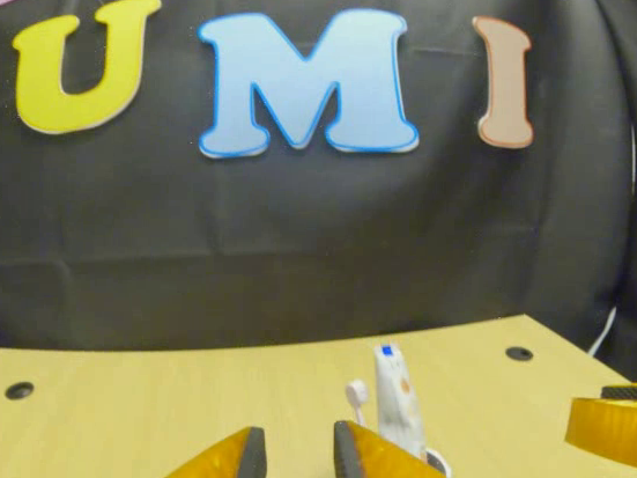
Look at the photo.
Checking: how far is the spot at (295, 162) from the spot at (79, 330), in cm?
59.9
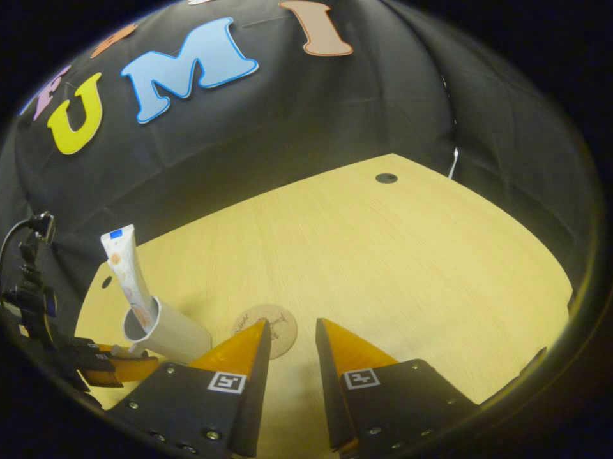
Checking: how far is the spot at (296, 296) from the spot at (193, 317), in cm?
17.0
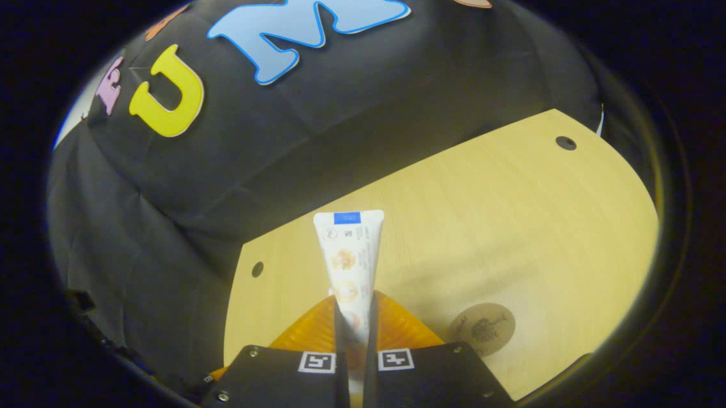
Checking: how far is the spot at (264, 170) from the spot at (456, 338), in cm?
55.8
